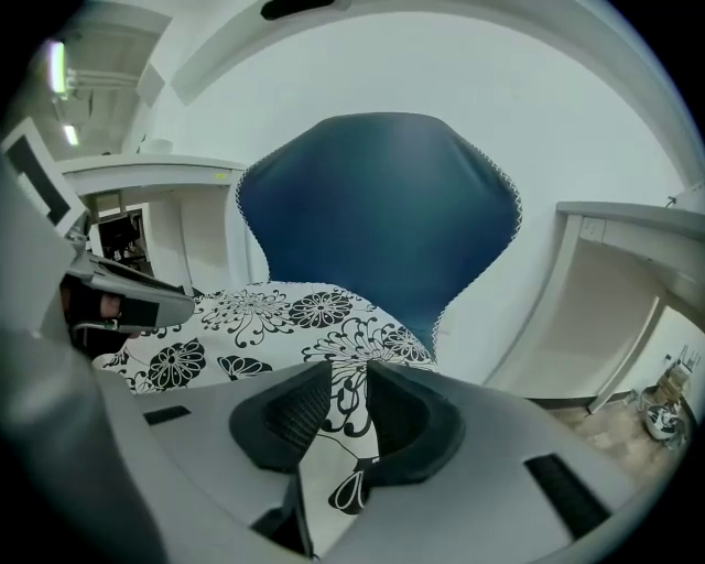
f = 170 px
What's the range from the camera to the spot at <268, 170> in mm? ~257 mm
Give the depth of the spot at <280, 255> relative to the camera. Report lengths in mm. ~320 mm
is the spot at <438, 415> more distant from the lens than the spot at <307, 369> no
how far apart the spot at <238, 169> and the spot at <280, 255>
Report lengths in mm. ~384 mm
